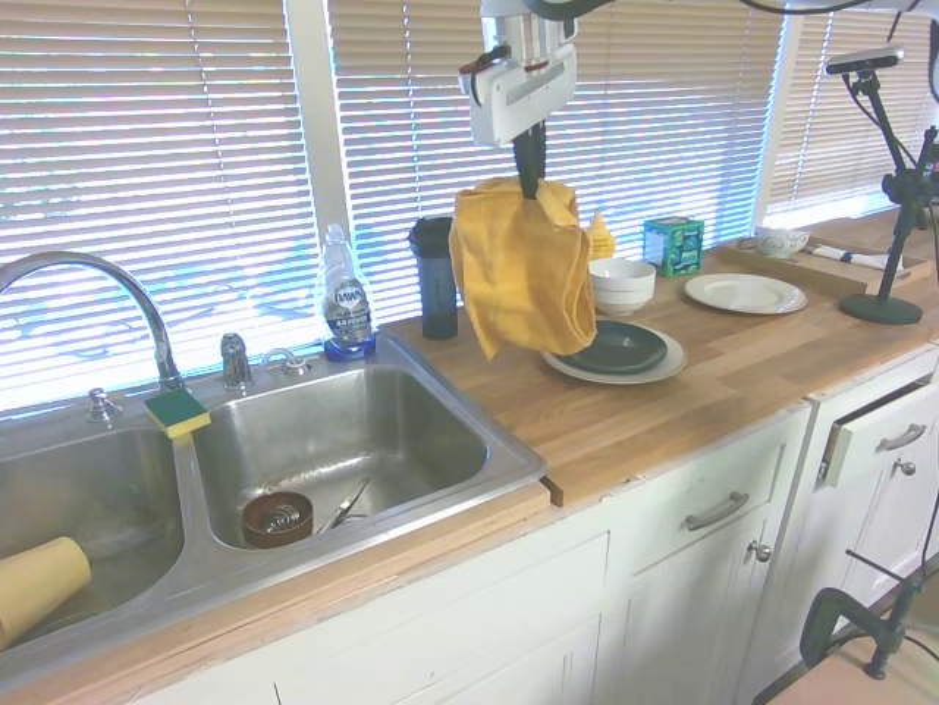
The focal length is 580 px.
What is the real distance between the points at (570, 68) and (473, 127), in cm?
18.2
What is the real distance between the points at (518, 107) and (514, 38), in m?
0.072
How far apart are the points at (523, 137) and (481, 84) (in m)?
0.108
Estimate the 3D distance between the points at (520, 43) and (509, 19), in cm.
2.6
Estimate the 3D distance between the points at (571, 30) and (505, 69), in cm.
12.4
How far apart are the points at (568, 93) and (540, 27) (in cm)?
13.6
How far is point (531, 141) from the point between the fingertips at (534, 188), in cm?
7.2
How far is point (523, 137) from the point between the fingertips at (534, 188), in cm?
8.2
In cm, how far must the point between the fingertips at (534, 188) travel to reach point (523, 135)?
8.5
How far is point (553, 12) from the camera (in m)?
0.537
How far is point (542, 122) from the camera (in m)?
0.743
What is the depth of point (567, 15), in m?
0.538
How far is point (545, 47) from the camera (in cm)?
65.2
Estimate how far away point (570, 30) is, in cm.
69.7
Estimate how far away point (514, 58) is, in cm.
65.3
